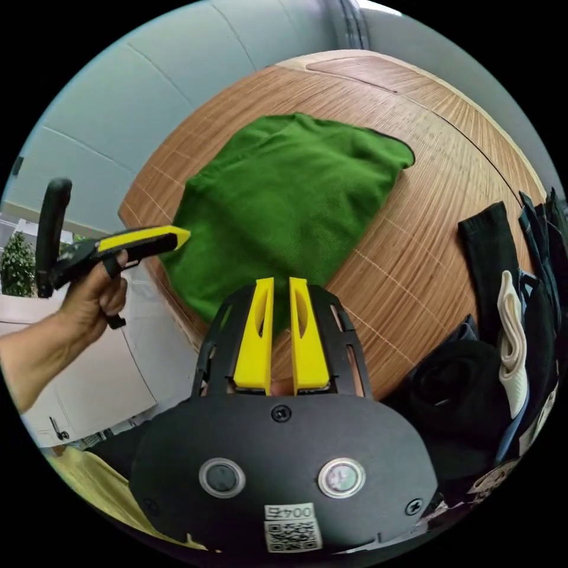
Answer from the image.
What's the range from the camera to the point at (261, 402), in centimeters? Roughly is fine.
5 cm
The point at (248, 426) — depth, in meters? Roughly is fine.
0.04 m
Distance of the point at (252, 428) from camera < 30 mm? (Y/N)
N
